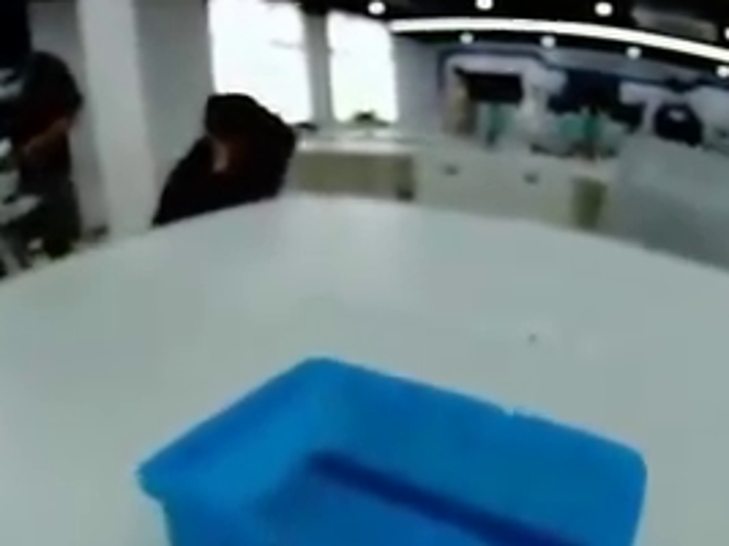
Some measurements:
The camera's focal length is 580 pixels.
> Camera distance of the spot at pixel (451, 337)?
about 46.6 centimeters
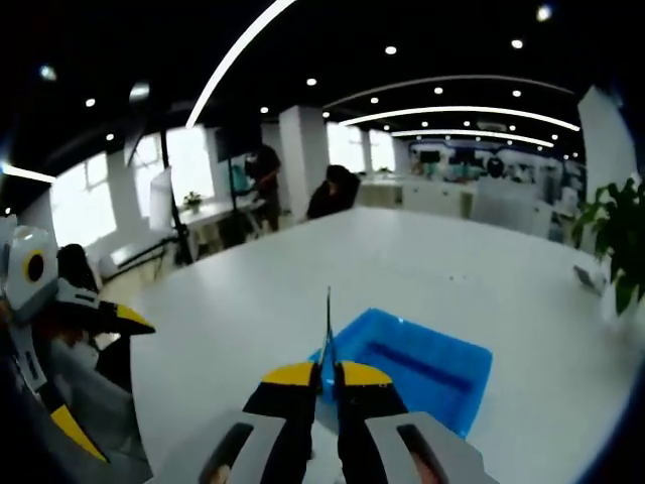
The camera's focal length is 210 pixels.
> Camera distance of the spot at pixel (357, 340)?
about 25.6 centimeters
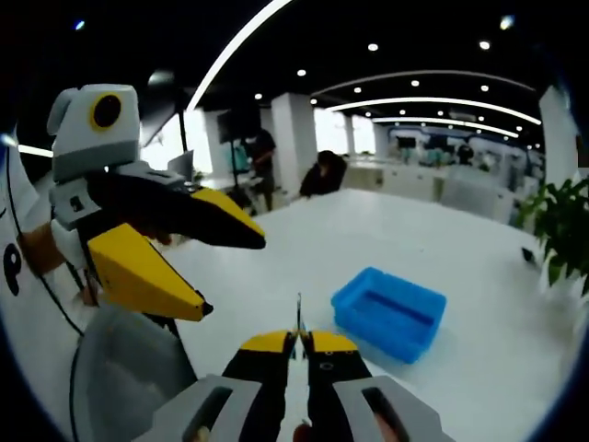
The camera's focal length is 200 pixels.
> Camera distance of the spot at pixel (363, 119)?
about 522.8 centimeters
